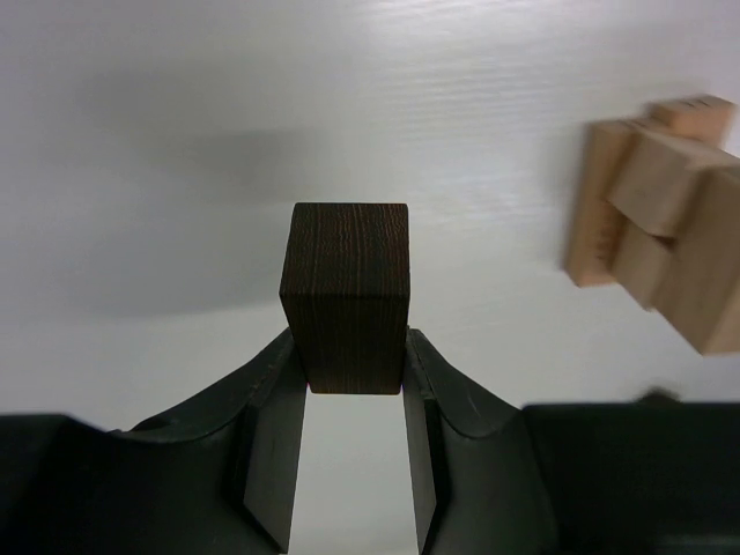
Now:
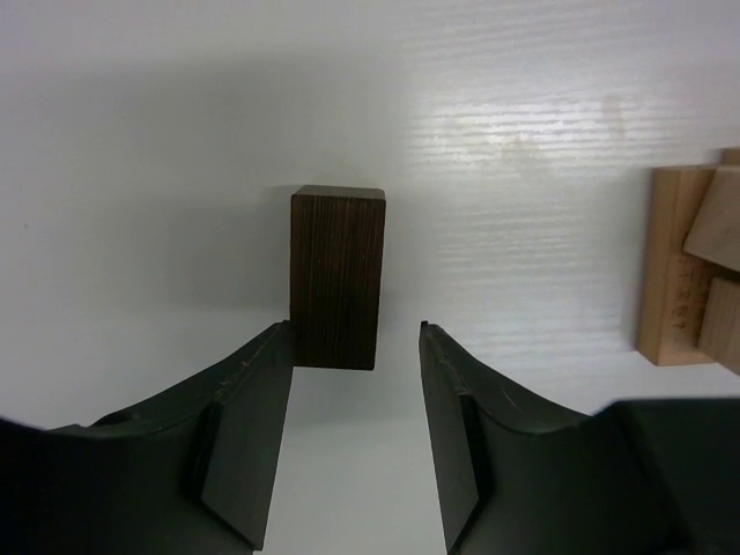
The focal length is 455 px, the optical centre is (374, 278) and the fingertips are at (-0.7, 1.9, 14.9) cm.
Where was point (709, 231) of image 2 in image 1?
[627, 189]
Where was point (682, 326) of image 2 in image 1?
[601, 258]
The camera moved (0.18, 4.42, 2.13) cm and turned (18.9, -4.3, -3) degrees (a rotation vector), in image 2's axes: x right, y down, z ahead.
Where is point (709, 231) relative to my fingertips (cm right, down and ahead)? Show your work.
Same point in image 1: (627, 189)
Lens distortion: small
Without the rotation = (627, 189) rotated by (-18.9, 4.3, 3) degrees = (673, 355)
Parallax in y = 355 - 231 = 124 px
Pixels from centre = 355 - 278 = 77 px
Depth = (focal length * move down - pixels from centre * move ahead) / parallax = (455 * 4.42 - 77 * 2.13) / 124 = (2011.1 - 164.01) / 124 = 1847.09 / 124 = 14.9 cm
Right of the camera = (x - centre x) * depth / focal length = (709 - 374) * 14.9 / 455 = 11.0 cm
Down from the camera = (y - centre y) * depth / focal length = (231 - 278) * 14.9 / 455 = -1.5 cm
From the fingertips = (right, down, depth) - fingertips = (11.0, -1.5, 14.9) - (-0.7, 1.9, 14.9) = (11.7, -3.4, 0.0) cm
Would the fingertips close on that exact spot? no
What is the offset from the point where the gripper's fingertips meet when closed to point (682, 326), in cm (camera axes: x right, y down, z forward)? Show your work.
Same point in image 1: (601, 258)
Lens distortion: small
Without the rotation = (601, 258) rotated by (-18.9, 4.3, 3) degrees = (654, 429)
Parallax in y = 429 - 326 = 103 px
Pixels from centre = 429 - 278 = 151 px
Depth = (focal length * move down - pixels from centre * move ahead) / parallax = (455 * 4.42 - 151 * 2.13) / 103 = (2011.1 - 321.63) / 103 = 1689.47 / 103 = 16.4 cm
Right of the camera: about 11.3 cm
Down from the camera: about 1.8 cm
From the fingertips = (right, down, depth) - fingertips = (11.3, 1.8, 16.4) - (-0.7, 1.9, 14.9) = (12.0, -0.1, 1.5) cm
Would the fingertips close on that exact spot? no
